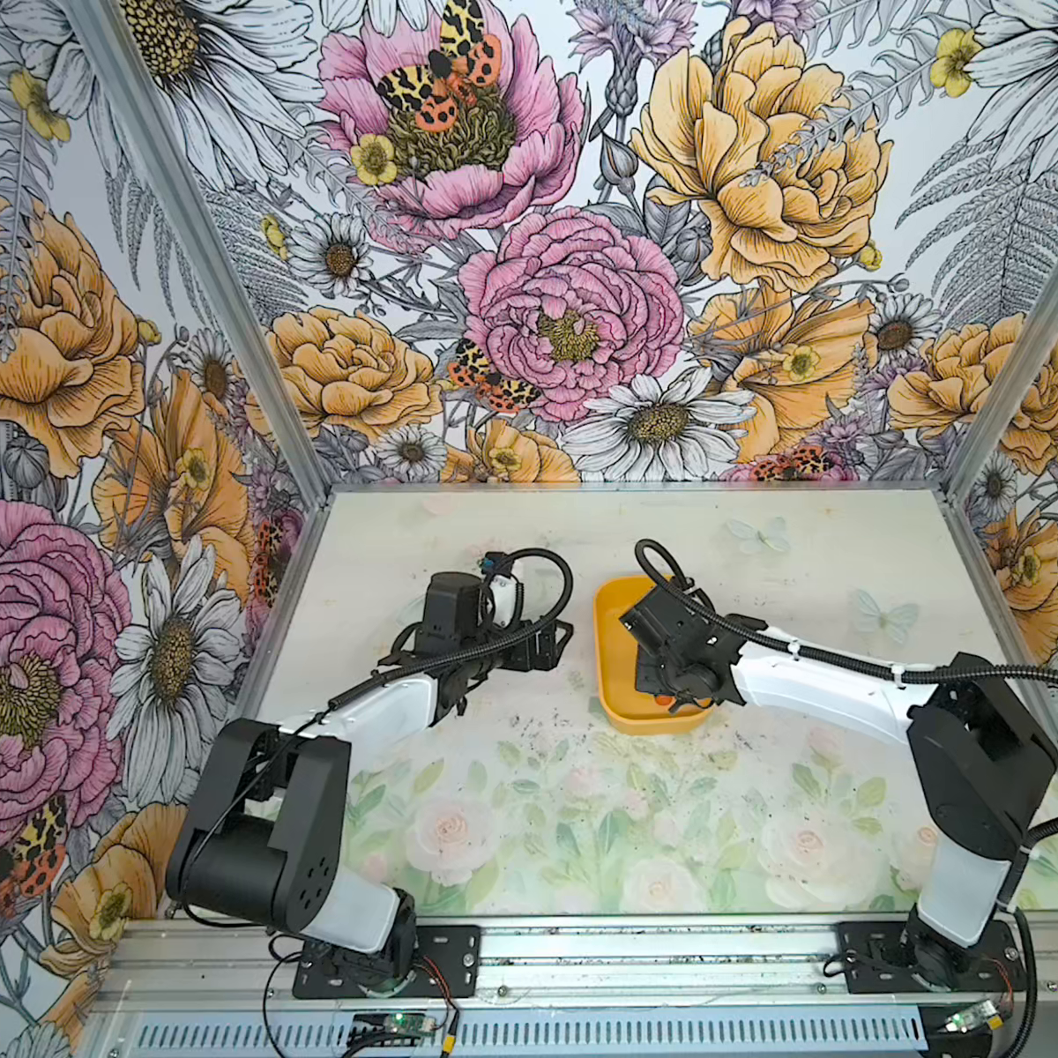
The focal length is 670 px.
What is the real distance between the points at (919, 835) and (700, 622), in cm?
42.7
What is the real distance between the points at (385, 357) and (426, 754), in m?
0.617
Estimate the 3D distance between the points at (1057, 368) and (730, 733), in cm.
73.5
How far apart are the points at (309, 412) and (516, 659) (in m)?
0.631
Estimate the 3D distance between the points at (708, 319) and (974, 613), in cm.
63.4
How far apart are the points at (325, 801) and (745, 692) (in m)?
0.370
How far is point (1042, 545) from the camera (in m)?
1.044
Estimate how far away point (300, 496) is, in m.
1.234
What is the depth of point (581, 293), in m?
0.991
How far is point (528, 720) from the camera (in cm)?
94.8
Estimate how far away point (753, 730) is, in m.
0.934
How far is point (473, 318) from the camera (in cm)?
102.2
